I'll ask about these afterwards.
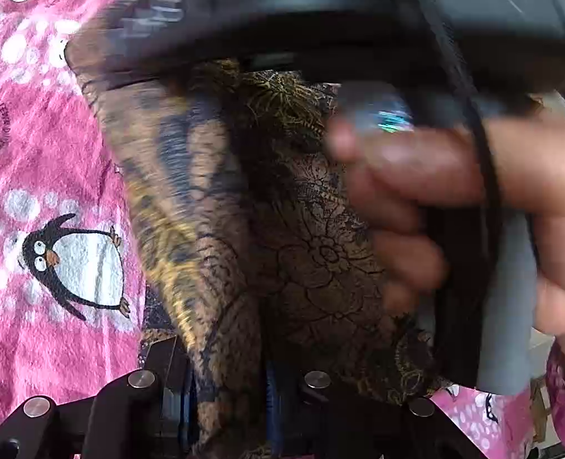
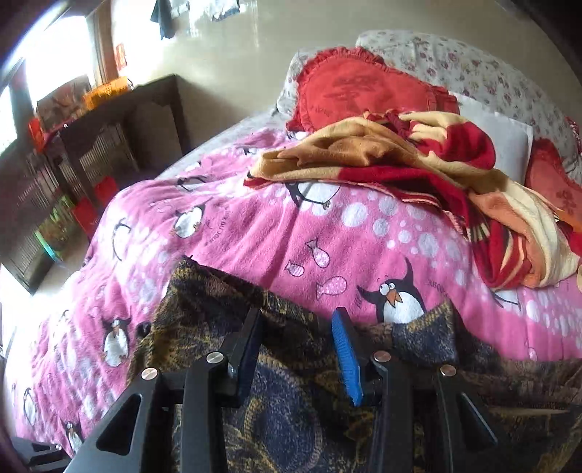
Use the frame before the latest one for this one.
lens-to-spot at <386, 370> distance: 20 centimeters
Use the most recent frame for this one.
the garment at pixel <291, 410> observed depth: 9 centimeters
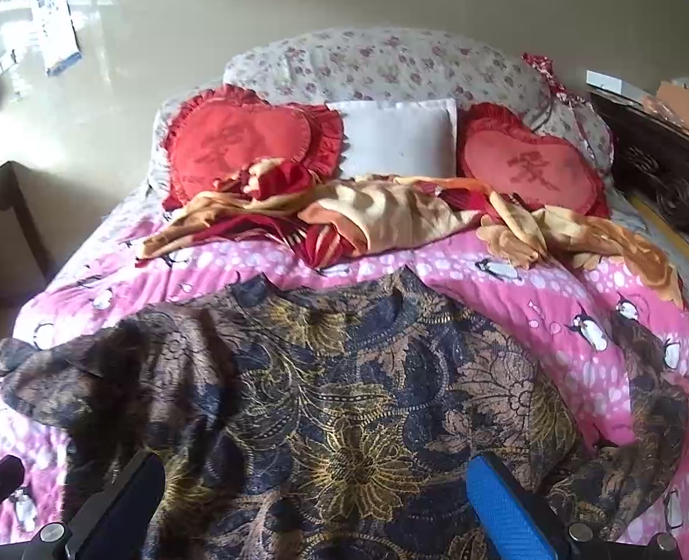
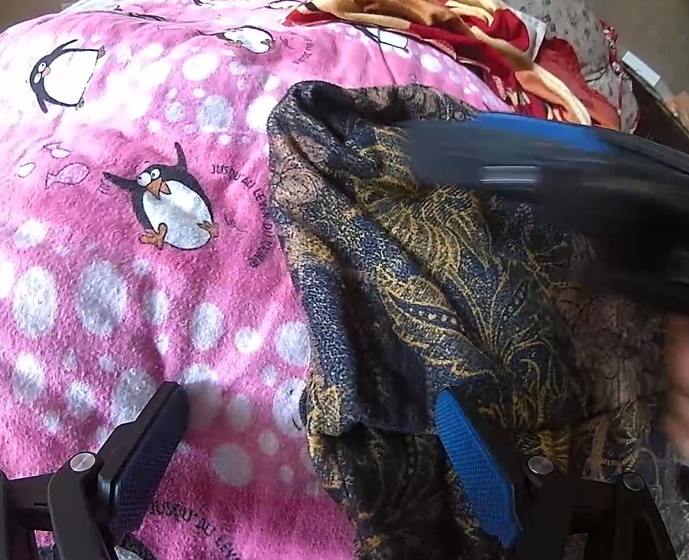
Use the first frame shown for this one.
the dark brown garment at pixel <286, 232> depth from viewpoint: 20 centimeters
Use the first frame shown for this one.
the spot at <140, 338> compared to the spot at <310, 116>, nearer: The spot at <140, 338>
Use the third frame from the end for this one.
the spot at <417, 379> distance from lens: 6 centimeters
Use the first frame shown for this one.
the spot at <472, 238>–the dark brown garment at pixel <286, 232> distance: 13 centimeters
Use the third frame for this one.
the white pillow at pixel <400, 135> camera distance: 75 centimeters
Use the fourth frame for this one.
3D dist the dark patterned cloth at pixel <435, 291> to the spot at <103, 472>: 13 centimeters
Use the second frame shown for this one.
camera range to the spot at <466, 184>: 15 centimeters
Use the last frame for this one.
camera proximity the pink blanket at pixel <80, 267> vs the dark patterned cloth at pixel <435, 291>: The pink blanket
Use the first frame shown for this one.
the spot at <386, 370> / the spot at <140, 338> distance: 15 centimeters
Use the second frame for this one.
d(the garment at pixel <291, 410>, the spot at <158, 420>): 6 centimeters
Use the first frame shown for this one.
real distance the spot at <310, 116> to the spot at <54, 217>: 19 centimeters
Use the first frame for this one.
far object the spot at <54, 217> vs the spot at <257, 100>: The spot at <257, 100>
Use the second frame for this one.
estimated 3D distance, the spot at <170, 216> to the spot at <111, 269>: 10 centimeters
